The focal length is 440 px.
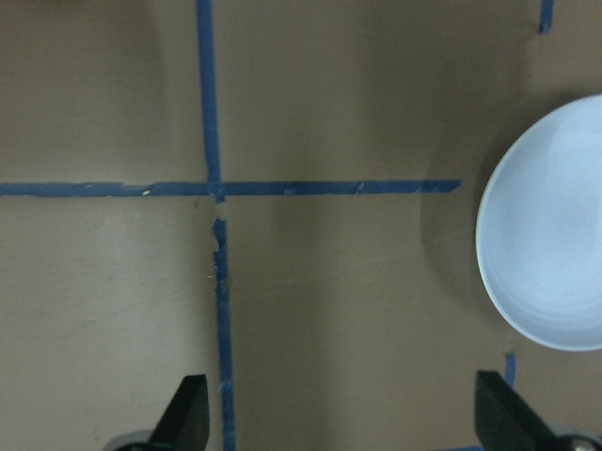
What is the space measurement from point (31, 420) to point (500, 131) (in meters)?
0.42

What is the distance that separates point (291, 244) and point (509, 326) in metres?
0.20

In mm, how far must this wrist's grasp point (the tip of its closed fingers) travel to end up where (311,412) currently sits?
218

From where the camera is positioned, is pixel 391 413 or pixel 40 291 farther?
pixel 391 413

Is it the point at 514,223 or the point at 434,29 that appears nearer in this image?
the point at 434,29

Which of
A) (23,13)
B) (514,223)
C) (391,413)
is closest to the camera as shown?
(23,13)

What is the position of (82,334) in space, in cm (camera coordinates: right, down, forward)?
(-16.2, 7.9, 32.0)

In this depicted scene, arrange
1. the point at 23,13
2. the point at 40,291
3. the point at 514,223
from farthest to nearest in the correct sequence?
the point at 514,223 → the point at 40,291 → the point at 23,13

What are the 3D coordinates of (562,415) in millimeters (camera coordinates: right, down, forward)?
(233, 170, 390)

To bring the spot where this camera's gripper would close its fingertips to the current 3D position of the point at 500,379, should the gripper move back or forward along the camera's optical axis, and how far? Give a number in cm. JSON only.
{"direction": "back", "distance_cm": 2.4}

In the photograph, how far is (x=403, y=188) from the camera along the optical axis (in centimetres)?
33.0

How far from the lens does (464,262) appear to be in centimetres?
34.9

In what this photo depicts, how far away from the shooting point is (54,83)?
0.934ft

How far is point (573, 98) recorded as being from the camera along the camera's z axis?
1.099 feet

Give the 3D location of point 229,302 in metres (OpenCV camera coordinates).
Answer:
(-0.056, 0.057, 0.329)

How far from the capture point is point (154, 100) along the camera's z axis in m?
0.29

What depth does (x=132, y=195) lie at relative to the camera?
30.5cm

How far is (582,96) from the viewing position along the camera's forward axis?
33.6 centimetres

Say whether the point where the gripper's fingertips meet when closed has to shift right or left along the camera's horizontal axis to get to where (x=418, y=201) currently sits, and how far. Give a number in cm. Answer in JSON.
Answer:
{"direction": "right", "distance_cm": 7.5}

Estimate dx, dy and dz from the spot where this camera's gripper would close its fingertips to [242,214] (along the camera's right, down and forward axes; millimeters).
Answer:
(-57, -67, 158)

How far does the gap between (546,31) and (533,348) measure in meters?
0.26

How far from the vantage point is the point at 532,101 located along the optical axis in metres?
0.33

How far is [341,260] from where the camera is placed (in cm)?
33.5

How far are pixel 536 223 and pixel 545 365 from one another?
12.9 centimetres

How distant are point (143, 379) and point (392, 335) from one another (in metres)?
0.20

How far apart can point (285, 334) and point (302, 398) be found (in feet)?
0.19
